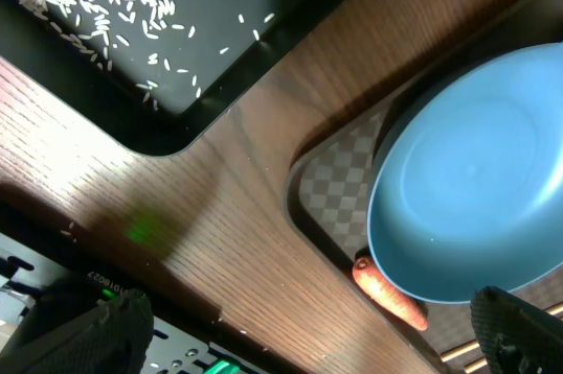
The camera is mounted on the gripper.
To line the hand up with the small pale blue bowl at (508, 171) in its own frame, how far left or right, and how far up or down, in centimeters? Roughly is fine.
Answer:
16 cm to the right, then 4 cm down
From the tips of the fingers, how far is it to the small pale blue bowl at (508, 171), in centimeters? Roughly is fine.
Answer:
25 cm
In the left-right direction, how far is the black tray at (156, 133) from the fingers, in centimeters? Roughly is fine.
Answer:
9 cm to the left
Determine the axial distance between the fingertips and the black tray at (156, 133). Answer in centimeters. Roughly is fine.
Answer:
12 cm
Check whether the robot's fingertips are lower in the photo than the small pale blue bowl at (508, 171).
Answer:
yes
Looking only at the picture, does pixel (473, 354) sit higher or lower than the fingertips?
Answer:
lower
